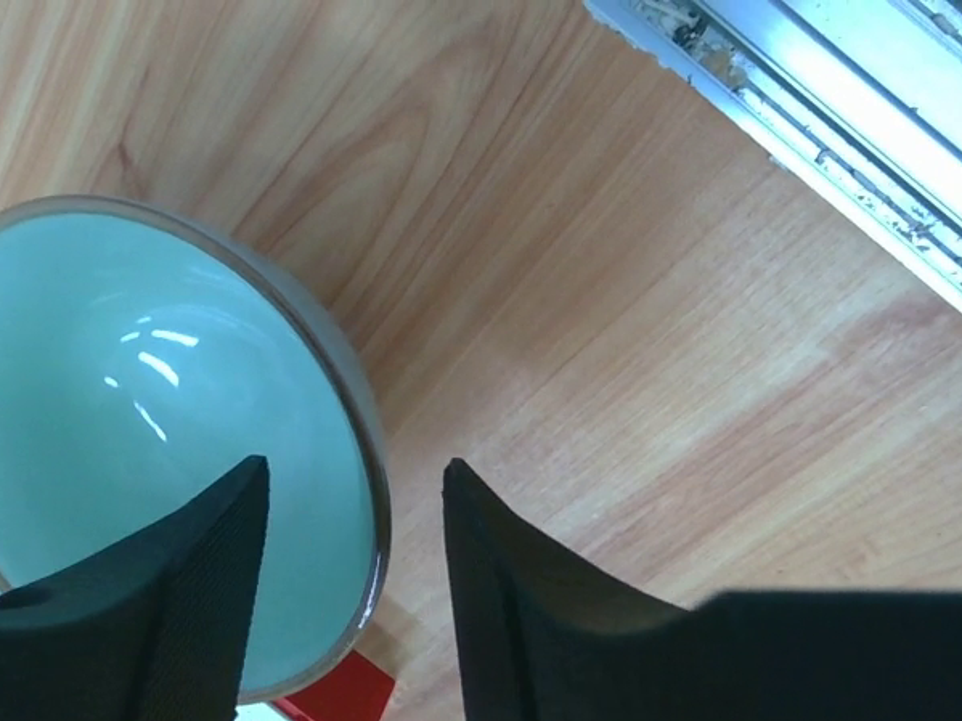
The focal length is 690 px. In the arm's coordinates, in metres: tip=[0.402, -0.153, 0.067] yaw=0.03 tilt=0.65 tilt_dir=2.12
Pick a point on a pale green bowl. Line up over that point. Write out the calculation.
Pale green bowl: at (130, 360)
Spot straight below the gripper: (419, 404)
Offset right in the image ≈ -0.066 m
Offset up in the image ≈ 0.016 m
Image right, in the arm's axes = (cos(yaw), sin(yaw)) = (cos(0.03), sin(0.03)) = (1.000, 0.030)
Image up, in the arm's axes = (-sin(yaw), cos(yaw)) = (-0.030, 1.000)
Move = offset right * image right + offset up * image up = -0.066 * (1.000, 0.030) + 0.016 * (-0.030, 1.000) = (-0.066, 0.014) m
Goal = tip + move = (0.402, -0.153) + (-0.066, 0.014) = (0.336, -0.139) m
Distance to move = sqrt((-0.066)^2 + 0.014^2) = 0.067 m
Lined up already (within 0.02 m)? 0.067 >= 0.02, so no
